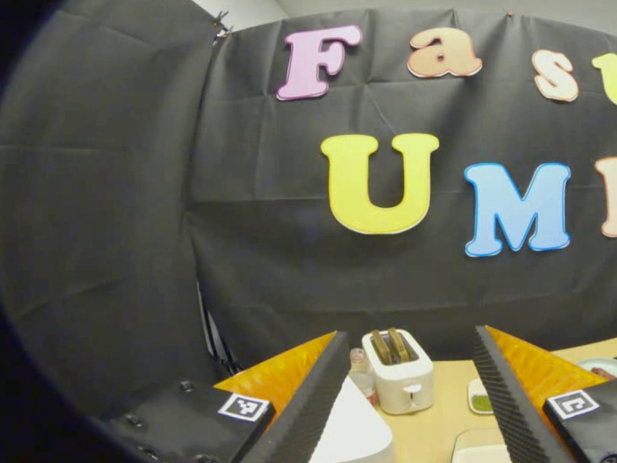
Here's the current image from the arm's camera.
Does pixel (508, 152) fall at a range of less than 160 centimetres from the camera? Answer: yes
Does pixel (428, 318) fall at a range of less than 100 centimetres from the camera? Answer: yes
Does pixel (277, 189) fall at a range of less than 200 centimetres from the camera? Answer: yes
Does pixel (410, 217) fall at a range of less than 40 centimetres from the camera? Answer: no
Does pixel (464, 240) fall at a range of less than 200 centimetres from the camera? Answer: yes
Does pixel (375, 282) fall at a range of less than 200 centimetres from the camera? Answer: yes
